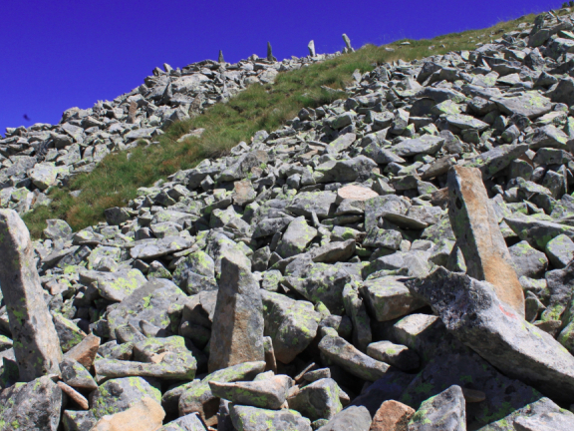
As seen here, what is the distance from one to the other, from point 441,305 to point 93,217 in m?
11.0

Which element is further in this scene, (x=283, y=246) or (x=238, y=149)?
(x=238, y=149)

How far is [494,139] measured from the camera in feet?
30.0

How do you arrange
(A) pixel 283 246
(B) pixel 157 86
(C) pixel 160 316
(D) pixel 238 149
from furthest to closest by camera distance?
(B) pixel 157 86, (D) pixel 238 149, (A) pixel 283 246, (C) pixel 160 316

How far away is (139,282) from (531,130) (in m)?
8.06

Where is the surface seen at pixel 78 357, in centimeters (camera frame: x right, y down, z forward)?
(-213, 145, 433)

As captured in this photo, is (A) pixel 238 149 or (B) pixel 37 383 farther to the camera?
(A) pixel 238 149

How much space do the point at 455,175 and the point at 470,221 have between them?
53 centimetres

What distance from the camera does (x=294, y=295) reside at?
16.8ft

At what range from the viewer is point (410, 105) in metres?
11.8

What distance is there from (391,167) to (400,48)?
17155mm

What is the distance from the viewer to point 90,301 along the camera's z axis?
6.04m

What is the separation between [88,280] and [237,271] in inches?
114

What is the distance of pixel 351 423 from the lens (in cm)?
303

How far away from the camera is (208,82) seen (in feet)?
86.4

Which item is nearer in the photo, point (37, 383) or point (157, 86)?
point (37, 383)

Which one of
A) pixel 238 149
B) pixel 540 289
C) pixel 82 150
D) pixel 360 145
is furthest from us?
pixel 82 150

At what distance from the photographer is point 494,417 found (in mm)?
2873

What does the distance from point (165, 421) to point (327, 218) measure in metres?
4.04

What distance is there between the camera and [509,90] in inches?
455

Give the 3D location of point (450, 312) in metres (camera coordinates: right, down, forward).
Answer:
(1.17, 0.69, 3.06)

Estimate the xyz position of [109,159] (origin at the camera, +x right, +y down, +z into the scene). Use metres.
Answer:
(-6.96, -2.21, 16.32)

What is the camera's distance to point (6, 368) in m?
4.63
